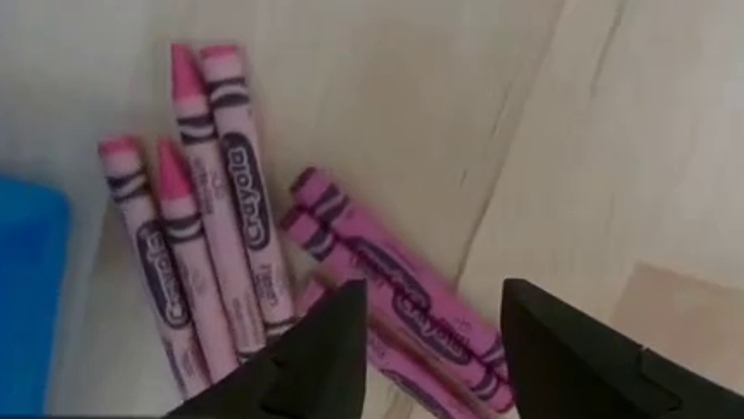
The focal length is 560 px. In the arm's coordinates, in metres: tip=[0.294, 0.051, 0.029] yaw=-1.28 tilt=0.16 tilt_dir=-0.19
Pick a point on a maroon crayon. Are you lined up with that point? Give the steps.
Maroon crayon: at (393, 305)
Spot straight below the gripper: (417, 239)
Offset right in the picture ~ -0.007 m
Offset up in the picture ~ -0.016 m
Picture right, in the arm's axes = (cos(yaw), sin(yaw)) = (cos(-1.28), sin(-1.28)) = (0.287, -0.958)
Picture up, in the arm's axes = (-sin(yaw), cos(yaw)) = (0.958, 0.287)
Move = offset right * picture right + offset up * picture up = -0.007 * (0.287, -0.958) + (-0.016) * (0.958, 0.287) = (-0.017, 0.002) m
Target = tip + move = (0.294, 0.051) + (-0.017, 0.002) = (0.277, 0.053) m
Distance to move = sqrt((-0.017)**2 + 0.002**2) = 0.017 m
Lined up (within 0.02 m)? 0.017 < 0.02, so yes
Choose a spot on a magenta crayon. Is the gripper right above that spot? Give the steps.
Magenta crayon: at (189, 89)
Spot straight below the gripper: (417, 239)
Offset right in the picture ~ -0.053 m
Offset up in the picture ~ 0.039 m
Picture right, in the arm's axes = (cos(yaw), sin(yaw)) = (cos(-1.28), sin(-1.28)) = (0.287, -0.958)
Picture up, in the arm's axes = (-sin(yaw), cos(yaw)) = (0.958, 0.287)
Move = offset right * picture right + offset up * picture up = -0.053 * (0.287, -0.958) + 0.039 * (0.958, 0.287) = (0.022, 0.062) m
Target = tip + move = (0.294, 0.051) + (0.022, 0.062) = (0.316, 0.113) m
Distance to move = sqrt(0.022**2 + 0.062**2) = 0.066 m
Lined up (within 0.02 m)? 0.066 >= 0.02, so no
